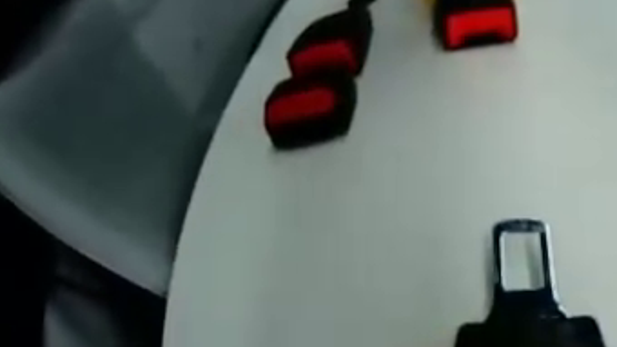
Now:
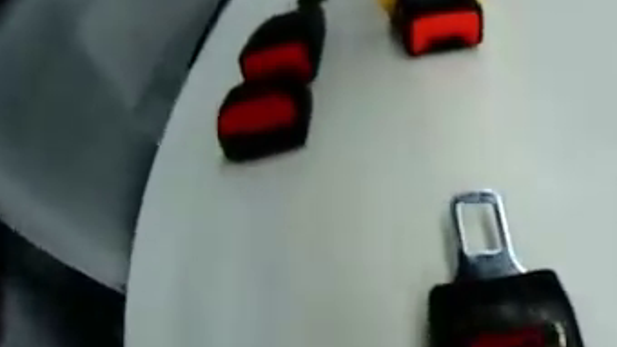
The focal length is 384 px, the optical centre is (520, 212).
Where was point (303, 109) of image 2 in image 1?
[348, 101]
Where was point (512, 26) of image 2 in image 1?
[553, 20]
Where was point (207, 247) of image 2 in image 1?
[251, 228]
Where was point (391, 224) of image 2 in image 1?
[422, 208]
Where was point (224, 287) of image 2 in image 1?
[262, 264]
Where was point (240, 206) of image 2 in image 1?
[284, 190]
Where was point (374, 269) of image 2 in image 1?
[403, 251]
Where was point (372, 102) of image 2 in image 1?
[413, 95]
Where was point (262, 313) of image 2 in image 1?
[295, 288]
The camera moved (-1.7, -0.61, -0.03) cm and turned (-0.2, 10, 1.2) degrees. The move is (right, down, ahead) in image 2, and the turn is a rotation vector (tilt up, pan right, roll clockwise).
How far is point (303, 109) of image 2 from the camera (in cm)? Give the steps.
Same point in image 1: (348, 101)
Lens distortion: too large to triangulate
Estimated depth: about 16.8 cm
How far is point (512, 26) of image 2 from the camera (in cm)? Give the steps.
Same point in image 1: (553, 20)
Lens distortion: too large to triangulate
Estimated depth: about 26.1 cm
